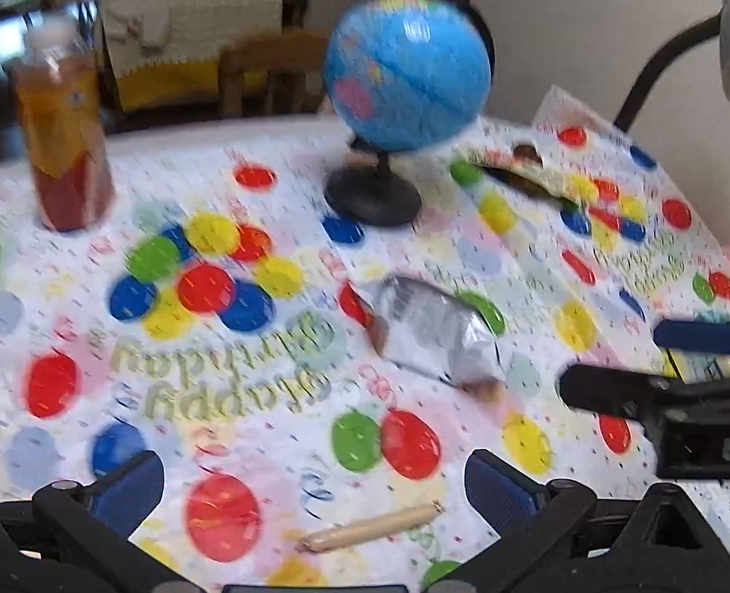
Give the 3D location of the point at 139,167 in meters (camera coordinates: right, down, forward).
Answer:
(-0.224, -0.136, 0.428)

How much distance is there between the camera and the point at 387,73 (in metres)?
0.316

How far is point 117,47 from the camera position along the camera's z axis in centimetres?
141.9

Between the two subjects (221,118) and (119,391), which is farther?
(221,118)

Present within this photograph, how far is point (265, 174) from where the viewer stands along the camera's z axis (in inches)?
18.02

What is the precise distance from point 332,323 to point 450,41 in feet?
0.770

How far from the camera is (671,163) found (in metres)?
0.666

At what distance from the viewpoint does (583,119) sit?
1.900 feet

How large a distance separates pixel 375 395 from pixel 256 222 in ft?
0.625

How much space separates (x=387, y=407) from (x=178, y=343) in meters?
0.150

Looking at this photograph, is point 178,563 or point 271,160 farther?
point 271,160

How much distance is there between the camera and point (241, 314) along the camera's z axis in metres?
0.336

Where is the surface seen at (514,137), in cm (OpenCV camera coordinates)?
(21.8, -23.0, 62.9)

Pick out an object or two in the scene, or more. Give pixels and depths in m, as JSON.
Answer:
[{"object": "thin tan stick snack", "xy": [370, 535], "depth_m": 0.246}]

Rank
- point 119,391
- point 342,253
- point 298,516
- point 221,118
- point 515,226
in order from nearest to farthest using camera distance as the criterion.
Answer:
point 298,516
point 119,391
point 342,253
point 515,226
point 221,118

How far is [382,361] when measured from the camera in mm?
335

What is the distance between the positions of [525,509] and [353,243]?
333 mm

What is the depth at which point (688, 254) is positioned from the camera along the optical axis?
504mm
